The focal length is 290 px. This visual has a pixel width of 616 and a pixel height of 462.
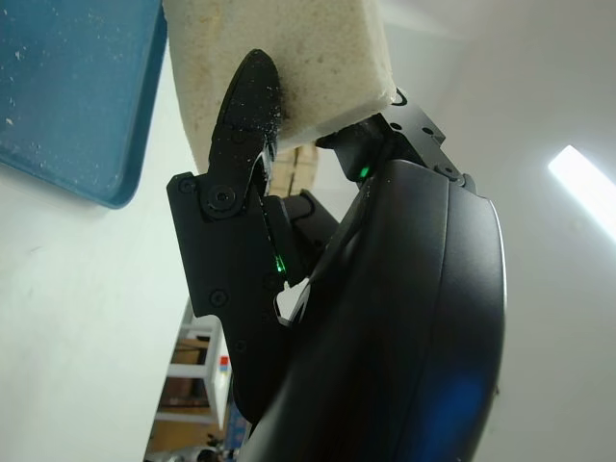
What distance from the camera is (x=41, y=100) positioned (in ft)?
0.501

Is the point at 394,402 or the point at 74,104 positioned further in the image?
the point at 74,104

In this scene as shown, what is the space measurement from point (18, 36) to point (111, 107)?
0.270 ft

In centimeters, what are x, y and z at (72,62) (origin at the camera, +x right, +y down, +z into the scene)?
(-13.6, -9.9, 17.0)

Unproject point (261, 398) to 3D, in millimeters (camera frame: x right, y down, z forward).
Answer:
(-9, 41, 70)

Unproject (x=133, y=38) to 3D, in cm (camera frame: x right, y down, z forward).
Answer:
(-13.4, -15.3, 23.1)

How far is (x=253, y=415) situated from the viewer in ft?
0.229

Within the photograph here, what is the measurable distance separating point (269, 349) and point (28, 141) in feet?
0.563

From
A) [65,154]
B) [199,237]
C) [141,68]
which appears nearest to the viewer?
[199,237]

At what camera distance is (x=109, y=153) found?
0.220 m

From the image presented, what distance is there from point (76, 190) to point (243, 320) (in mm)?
179

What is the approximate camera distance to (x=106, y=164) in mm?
218

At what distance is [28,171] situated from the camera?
0.491 ft

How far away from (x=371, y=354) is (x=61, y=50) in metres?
0.220

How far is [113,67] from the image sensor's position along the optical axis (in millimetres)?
211

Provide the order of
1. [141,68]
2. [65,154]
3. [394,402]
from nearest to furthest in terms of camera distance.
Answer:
[394,402] < [65,154] < [141,68]

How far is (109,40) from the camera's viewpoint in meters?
0.201

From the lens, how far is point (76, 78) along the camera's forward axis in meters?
0.175

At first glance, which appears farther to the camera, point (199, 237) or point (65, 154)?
point (65, 154)

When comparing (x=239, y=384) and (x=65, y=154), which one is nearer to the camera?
(x=239, y=384)

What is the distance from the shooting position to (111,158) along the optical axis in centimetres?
22.3

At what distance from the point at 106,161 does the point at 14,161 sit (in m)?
0.078

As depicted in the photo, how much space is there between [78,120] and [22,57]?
0.158 ft
